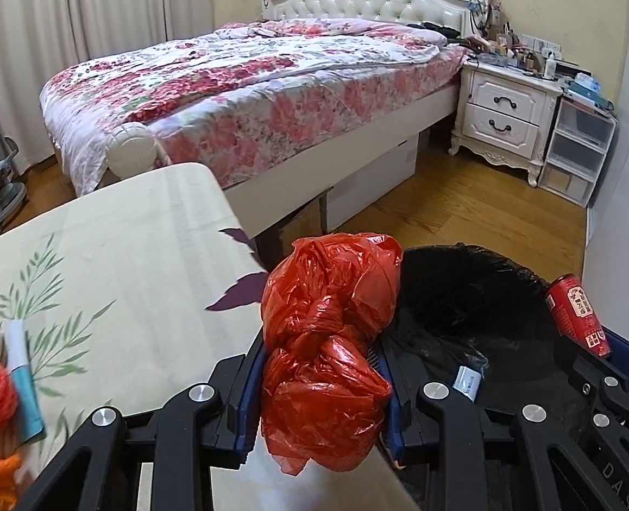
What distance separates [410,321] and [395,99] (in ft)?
3.21

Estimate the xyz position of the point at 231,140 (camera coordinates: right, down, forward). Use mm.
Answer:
(-176, -242, 661)

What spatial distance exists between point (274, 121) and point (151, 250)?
22.65 inches

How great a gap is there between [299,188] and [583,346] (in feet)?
2.81

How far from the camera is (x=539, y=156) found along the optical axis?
1375mm

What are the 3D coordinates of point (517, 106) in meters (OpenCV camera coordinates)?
(1.001, -0.731, 1.303)

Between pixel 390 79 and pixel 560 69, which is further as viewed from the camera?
pixel 560 69

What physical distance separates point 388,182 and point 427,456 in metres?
1.42

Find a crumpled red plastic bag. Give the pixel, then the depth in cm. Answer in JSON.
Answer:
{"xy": [327, 316], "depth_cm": 9.1}

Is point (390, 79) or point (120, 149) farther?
point (390, 79)

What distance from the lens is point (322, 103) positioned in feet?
2.69

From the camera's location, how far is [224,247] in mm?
243

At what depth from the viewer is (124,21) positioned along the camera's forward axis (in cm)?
192.1

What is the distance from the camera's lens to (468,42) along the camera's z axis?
1.44 meters

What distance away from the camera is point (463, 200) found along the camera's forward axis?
4.569 feet

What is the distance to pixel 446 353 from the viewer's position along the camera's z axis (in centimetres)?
35.3

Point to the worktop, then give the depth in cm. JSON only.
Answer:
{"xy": [109, 262], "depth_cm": 23.0}

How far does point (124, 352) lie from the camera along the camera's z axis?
17.1 centimetres

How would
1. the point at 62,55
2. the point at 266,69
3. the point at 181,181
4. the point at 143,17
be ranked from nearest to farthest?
the point at 181,181
the point at 266,69
the point at 62,55
the point at 143,17
